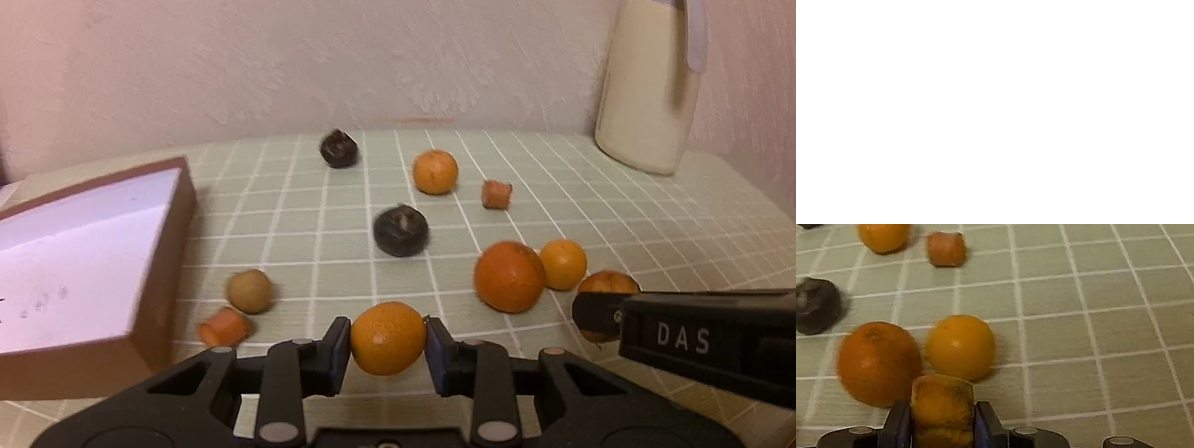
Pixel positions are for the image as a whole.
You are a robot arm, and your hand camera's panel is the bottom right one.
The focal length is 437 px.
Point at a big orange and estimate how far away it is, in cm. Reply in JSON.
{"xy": [879, 365], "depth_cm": 19.8}
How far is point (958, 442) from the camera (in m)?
0.118
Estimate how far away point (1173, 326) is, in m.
0.219
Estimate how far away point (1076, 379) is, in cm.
20.8
